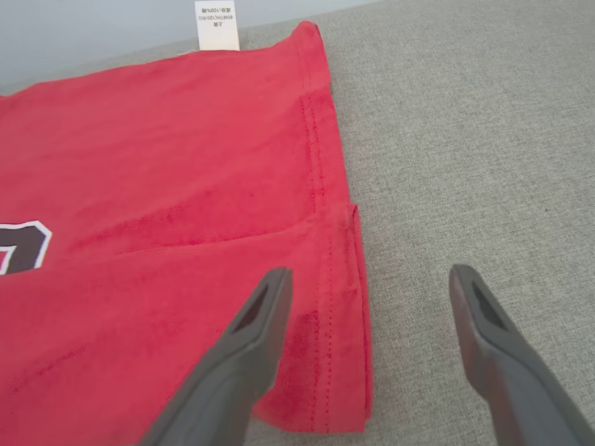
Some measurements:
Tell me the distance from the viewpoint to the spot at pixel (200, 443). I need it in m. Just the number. 0.066
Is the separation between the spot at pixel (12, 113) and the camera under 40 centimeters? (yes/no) Yes
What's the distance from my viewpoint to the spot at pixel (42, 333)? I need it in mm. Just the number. 176
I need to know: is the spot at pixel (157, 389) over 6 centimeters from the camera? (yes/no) Yes
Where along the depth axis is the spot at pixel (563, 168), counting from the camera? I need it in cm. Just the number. 17.9
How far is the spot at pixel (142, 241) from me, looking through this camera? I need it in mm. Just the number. 196
